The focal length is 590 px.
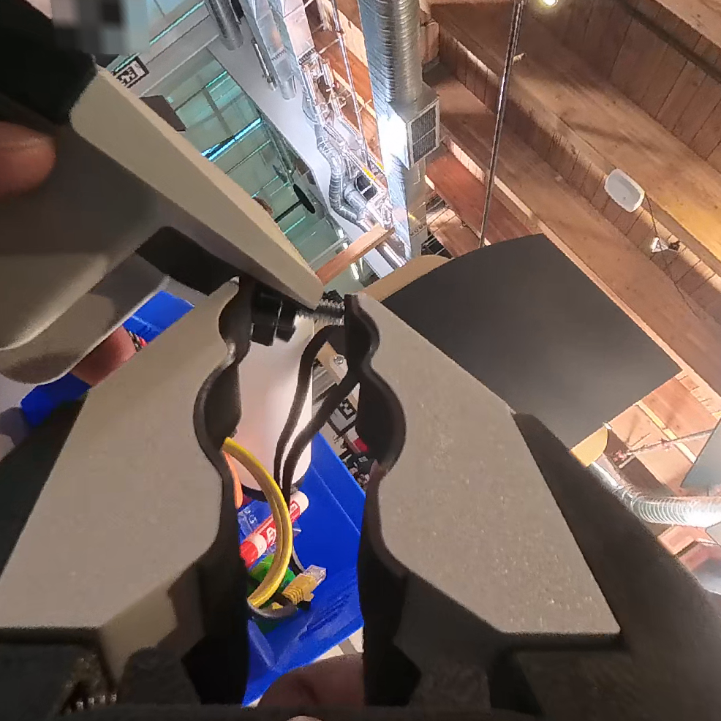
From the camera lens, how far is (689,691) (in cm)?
6.4

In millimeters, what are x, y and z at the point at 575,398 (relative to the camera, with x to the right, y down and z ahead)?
(255, 46, 752)

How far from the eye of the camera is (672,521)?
5.242 m

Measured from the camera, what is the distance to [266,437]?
1.444 feet

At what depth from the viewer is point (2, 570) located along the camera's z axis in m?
0.065

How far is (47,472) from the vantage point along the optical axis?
0.254 feet

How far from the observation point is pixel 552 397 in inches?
29.37

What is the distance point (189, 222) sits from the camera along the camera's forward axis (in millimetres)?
119

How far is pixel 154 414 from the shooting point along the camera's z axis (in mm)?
89

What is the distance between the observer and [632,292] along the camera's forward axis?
4.706m
